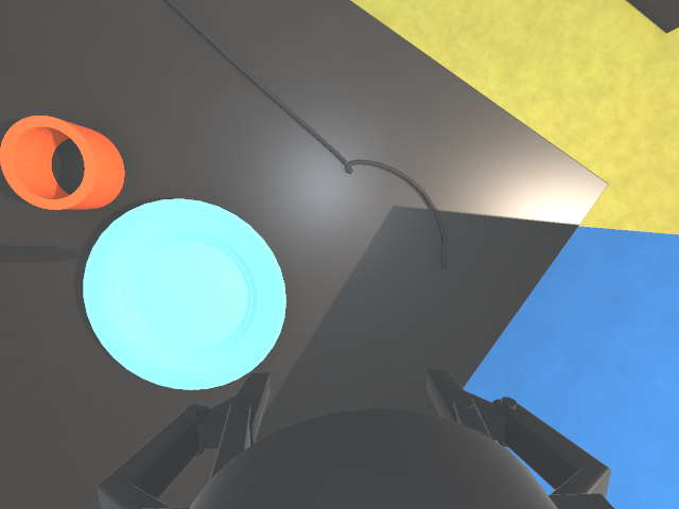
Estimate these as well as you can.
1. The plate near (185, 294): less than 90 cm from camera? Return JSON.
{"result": true}
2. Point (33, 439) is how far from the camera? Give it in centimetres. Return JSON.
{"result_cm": 42.8}
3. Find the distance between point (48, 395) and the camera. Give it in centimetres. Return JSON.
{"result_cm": 41.8}
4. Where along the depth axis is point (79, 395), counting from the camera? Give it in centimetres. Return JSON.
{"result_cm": 42.0}
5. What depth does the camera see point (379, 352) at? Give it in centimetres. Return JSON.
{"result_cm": 42.8}
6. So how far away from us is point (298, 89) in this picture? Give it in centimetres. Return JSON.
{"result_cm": 36.7}
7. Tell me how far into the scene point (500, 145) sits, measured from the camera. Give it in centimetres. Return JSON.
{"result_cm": 38.7}
